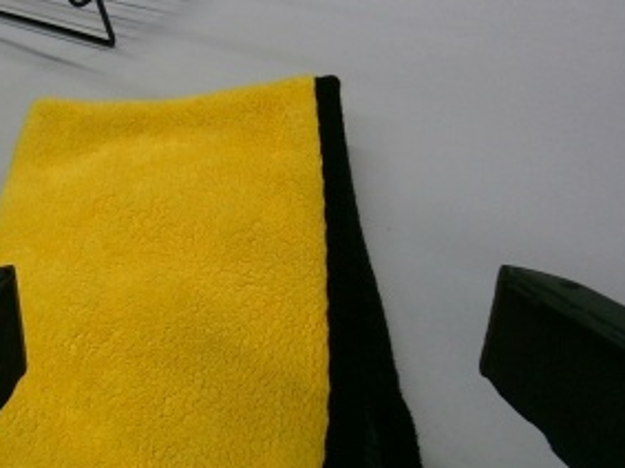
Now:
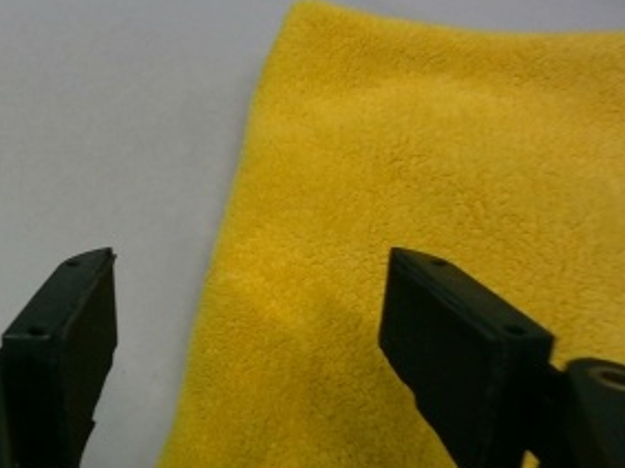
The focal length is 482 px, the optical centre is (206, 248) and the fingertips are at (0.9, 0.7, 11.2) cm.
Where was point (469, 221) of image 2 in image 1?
[139, 234]
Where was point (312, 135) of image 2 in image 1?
[40, 194]
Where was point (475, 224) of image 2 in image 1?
[143, 234]
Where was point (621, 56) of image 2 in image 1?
[247, 101]
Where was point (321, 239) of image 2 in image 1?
[33, 267]
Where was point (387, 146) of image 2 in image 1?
[93, 192]
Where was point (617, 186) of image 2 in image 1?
[244, 190]
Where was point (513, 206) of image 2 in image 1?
[170, 217]
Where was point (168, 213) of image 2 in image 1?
out of view
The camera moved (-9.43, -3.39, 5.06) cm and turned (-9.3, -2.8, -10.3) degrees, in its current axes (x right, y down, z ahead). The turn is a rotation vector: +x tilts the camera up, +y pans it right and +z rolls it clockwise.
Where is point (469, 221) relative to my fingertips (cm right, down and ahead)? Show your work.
In image 1: (139, 234)
Lens distortion: small
With the camera's turn undone = (139, 234) rotated by (9.3, 2.8, 10.3) degrees = (172, 145)
Parallax in x = 172 - 469 = -297 px
Pixels from centre = 172 - 206 = -34 px
Depth = (focal length * move right - pixels from centre * move ahead) / parallax = (482 * (-9.43) - (-34) * 5.06) / (-297) = (-4545.26 - (-172.04)) / (-297) = -4373.22 / (-297) = 14.7 cm
Right of the camera = (x - centre x) * depth / focal length = (469 - 206) * 14.7 / 482 = 8.0 cm
Down from the camera = (y - centre y) * depth / focal length = (221 - 248) * 14.7 / 482 = -0.8 cm
Offset = (right, down, depth) - fingertips = (8.0, -0.8, 14.7) - (0.9, 0.7, 11.2) = (7.1, -1.5, 3.5) cm
If I closed now, would that point be between the fingertips? no
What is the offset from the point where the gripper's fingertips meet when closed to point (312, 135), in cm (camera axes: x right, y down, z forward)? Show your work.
In image 1: (40, 194)
Lens distortion: small
With the camera's turn undone = (40, 194) rotated by (9.3, 2.8, 10.3) degrees = (80, 87)
Parallax in x = 80 - 312 = -232 px
Pixels from centre = 80 - 206 = -126 px
Depth = (focal length * move right - pixels from centre * move ahead) / parallax = (482 * (-9.43) - (-126) * 5.06) / (-232) = (-4545.26 - (-637.56)) / (-232) = -3907.7 / (-232) = 16.8 cm
Right of the camera = (x - centre x) * depth / focal length = (312 - 206) * 16.8 / 482 = 3.7 cm
Down from the camera = (y - centre y) * depth / focal length = (135 - 248) * 16.8 / 482 = -3.9 cm
Offset = (right, down, depth) - fingertips = (3.7, -3.9, 16.8) - (0.9, 0.7, 11.2) = (2.8, -4.6, 5.6) cm
If I closed now, would that point be between the fingertips? no
